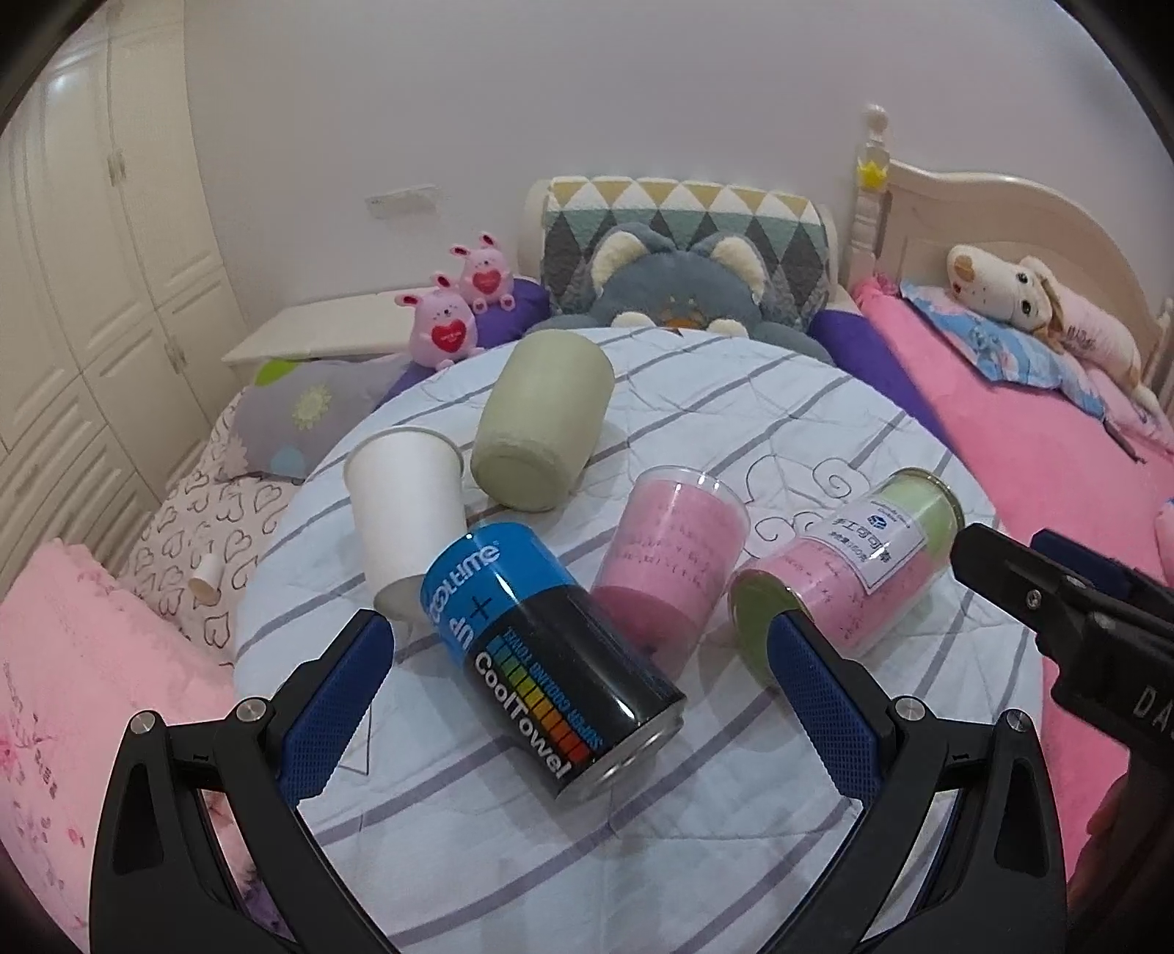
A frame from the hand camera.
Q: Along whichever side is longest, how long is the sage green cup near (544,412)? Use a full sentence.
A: Along its longest axis, the sage green cup near (544,412) measures 12.1 centimeters.
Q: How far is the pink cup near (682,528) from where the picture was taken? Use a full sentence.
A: The depth of the pink cup near (682,528) is 19.3 centimeters.
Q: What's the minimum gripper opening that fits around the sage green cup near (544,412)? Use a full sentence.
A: The true width of the sage green cup near (544,412) is 7.2 centimeters.
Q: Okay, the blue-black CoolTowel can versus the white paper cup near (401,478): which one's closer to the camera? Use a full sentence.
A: Between the white paper cup near (401,478) and the blue-black CoolTowel can, the nearer to the camera turns out to be the blue-black CoolTowel can.
